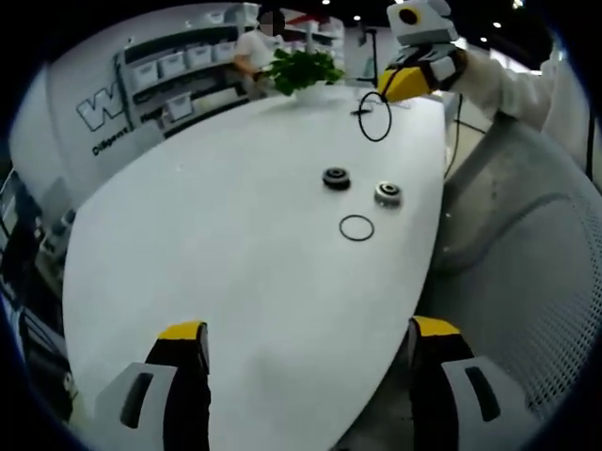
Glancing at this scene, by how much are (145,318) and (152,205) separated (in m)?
0.266

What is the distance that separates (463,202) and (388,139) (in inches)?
10.81

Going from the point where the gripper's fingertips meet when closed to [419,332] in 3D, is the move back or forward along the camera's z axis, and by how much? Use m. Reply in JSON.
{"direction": "back", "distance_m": 0.035}

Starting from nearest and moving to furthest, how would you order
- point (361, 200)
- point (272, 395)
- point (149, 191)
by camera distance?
1. point (272, 395)
2. point (361, 200)
3. point (149, 191)

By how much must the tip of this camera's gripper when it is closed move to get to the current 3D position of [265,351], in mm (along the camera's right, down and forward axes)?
(-38, 47, 33)

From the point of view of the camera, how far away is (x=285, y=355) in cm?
14.5

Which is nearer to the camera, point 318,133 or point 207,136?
point 318,133

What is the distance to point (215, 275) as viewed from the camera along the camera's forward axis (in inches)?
8.15

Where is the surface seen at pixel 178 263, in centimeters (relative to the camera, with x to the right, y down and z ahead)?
(-16.7, 4.4, 22.1)

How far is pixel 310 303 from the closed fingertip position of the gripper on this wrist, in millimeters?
64

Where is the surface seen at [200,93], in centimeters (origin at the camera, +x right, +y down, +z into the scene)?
(-140.6, -183.8, 194.3)

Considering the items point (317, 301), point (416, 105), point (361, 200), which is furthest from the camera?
point (416, 105)

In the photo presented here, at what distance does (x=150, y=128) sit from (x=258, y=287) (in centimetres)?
121.3

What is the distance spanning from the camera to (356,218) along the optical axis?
10.02 inches

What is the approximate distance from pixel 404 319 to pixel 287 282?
0.402 feet

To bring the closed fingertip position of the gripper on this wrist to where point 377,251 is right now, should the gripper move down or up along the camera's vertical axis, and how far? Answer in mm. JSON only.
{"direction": "up", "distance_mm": 35}

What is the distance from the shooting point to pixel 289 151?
1.365 feet

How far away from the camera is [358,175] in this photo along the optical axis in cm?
32.8

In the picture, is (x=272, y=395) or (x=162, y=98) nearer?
(x=272, y=395)

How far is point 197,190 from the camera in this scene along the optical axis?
344 mm

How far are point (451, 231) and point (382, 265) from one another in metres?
0.158

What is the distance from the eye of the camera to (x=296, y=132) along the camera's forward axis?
508 millimetres

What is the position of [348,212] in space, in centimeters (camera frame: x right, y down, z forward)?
(5.7, -2.3, 26.2)

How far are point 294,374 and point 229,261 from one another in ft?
0.472

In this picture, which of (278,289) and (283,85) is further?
(283,85)

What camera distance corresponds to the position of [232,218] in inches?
10.76

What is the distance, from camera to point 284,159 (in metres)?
0.391
